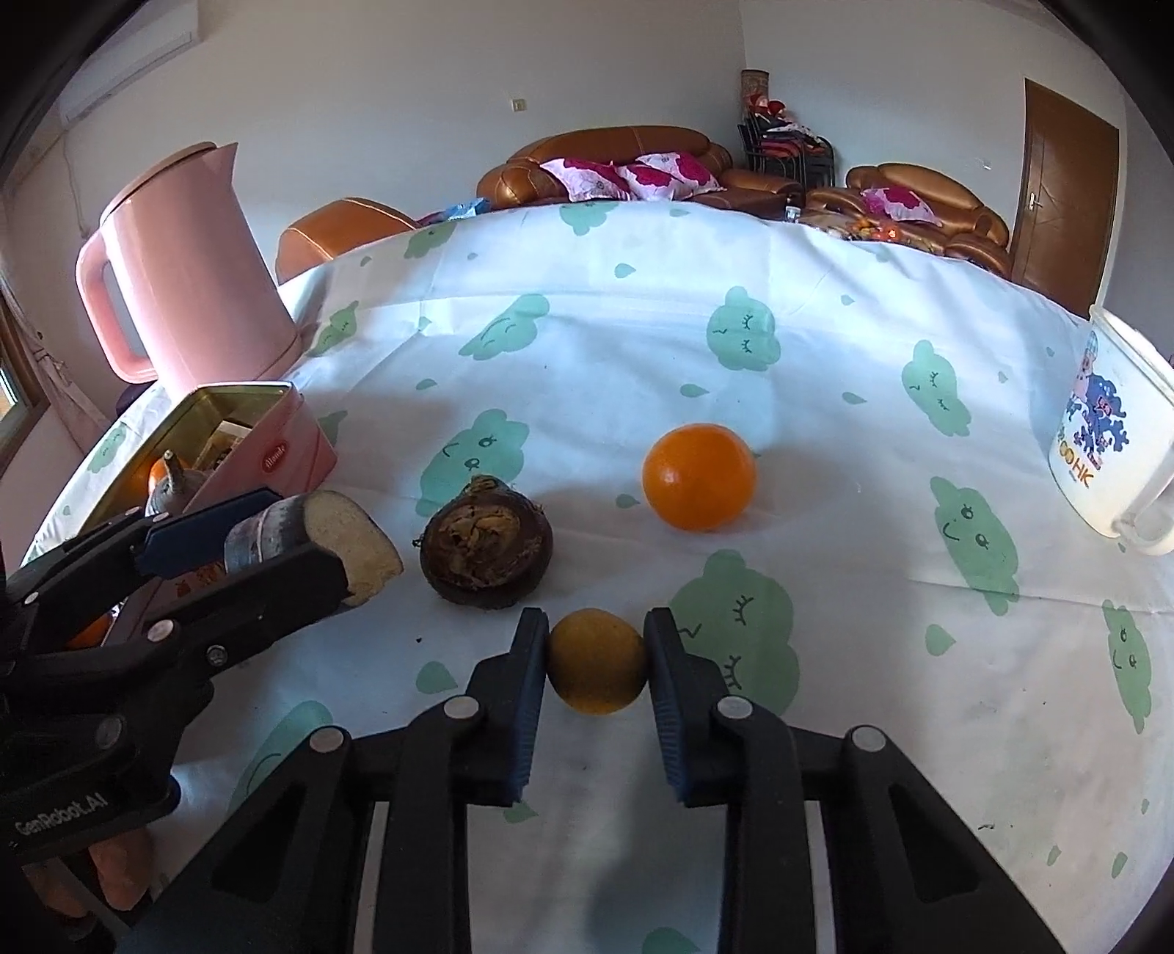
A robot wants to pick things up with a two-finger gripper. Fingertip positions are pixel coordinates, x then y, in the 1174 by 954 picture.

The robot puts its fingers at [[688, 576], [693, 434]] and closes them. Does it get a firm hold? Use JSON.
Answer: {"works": true}

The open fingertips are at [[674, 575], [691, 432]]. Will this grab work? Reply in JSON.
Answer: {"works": true}

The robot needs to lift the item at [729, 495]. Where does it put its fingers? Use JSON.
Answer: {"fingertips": [[606, 511], [783, 481]]}

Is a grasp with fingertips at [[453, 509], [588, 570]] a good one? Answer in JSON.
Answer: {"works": true}

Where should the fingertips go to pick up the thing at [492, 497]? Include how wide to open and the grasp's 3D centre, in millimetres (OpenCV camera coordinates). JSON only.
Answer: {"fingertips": [[470, 472], [536, 663]], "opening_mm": 88, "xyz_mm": [-33, 16, 150]}

